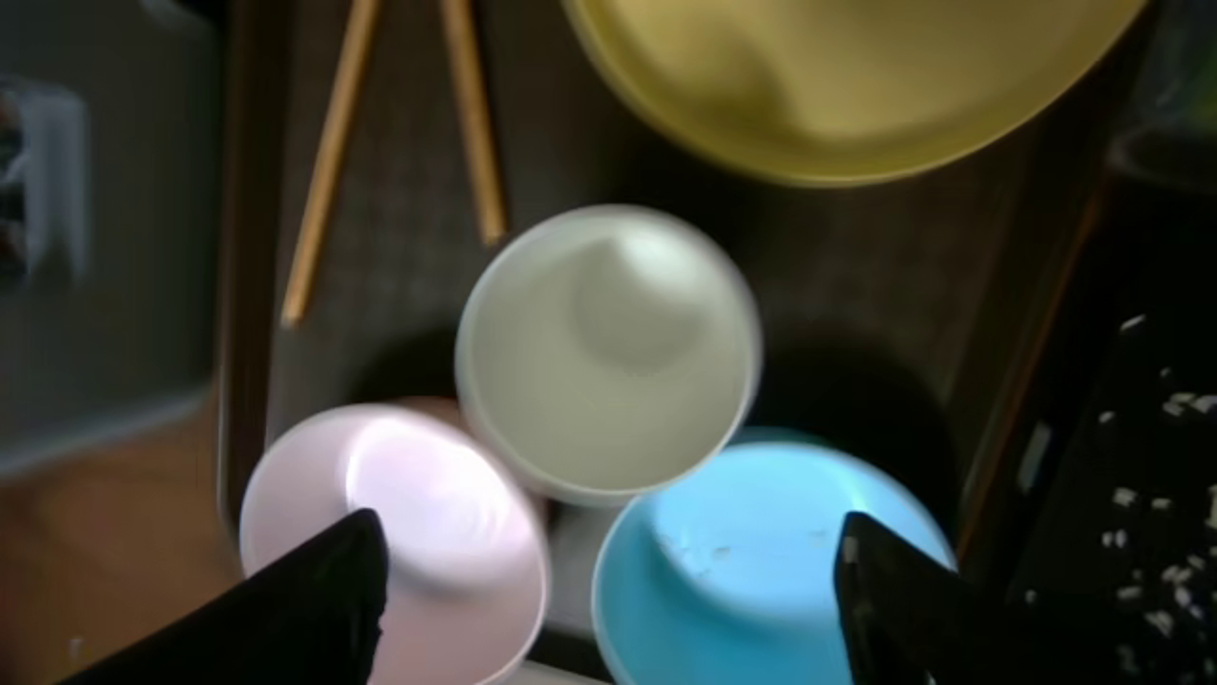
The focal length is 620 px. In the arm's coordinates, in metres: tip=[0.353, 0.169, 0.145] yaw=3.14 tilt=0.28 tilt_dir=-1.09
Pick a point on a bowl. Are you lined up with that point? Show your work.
Bowl: pixel (611, 332)
Going straight down, the gripper lands at: (655, 364)
Gap right in the image ≈ -0.018 m
Gap up in the image ≈ 0.012 m
Image right, in the arm's axes = (cos(yaw), sin(yaw)) = (cos(3.14), sin(3.14)) = (-1.000, 0.002)
Image up, in the arm's axes = (-sin(yaw), cos(yaw)) = (-0.002, -1.000)
Move = gap right × image right + gap up × image up = -0.018 × (-1.000, 0.002) + 0.012 × (-0.002, -1.000) = (0.018, -0.012) m
Target = tip + move = (0.353, 0.169) + (0.018, -0.012) = (0.371, 0.157) m
Length of the move = √(0.018² + (-0.012)²) = 0.022 m
Lined up (within 0.02 m)? 0.022 ≥ 0.02, so no
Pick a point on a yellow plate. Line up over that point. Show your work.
Yellow plate: pixel (818, 92)
Going straight down, the gripper lands at: (655, 364)
Gap right in the image ≈ 0.054 m
Gap up in the image ≈ 0.097 m
Image right, in the arm's axes = (cos(yaw), sin(yaw)) = (cos(3.14), sin(3.14)) = (-1.000, 0.002)
Image up, in the arm's axes = (-sin(yaw), cos(yaw)) = (-0.002, -1.000)
Move = gap right × image right + gap up × image up = 0.054 × (-1.000, 0.002) + 0.097 × (-0.002, -1.000) = (-0.054, -0.097) m
Target = tip + move = (0.353, 0.169) + (-0.054, -0.097) = (0.299, 0.072) m
Length of the move = √((-0.054)² + (-0.097)²) = 0.111 m
Lined up before moving (within 0.02 m)? 0.111 ≥ 0.02, so no
